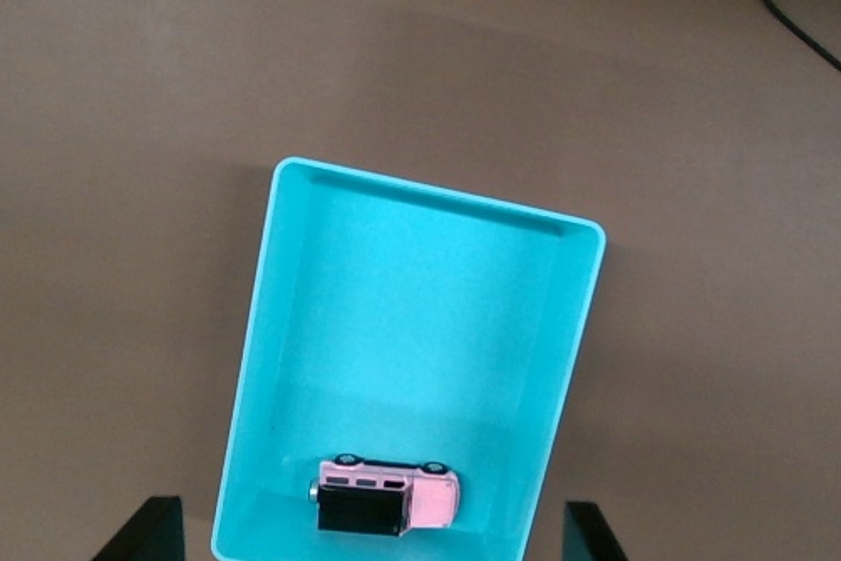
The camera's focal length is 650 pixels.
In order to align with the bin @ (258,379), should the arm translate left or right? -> left
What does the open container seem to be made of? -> It seems to be made of plastic.
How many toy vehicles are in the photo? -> There is one toy vehicle.
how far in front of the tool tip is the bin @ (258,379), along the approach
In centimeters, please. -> roughly 36.2 cm
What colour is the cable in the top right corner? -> The cable is black.
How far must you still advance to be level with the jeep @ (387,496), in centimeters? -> roughly 37.0 cm
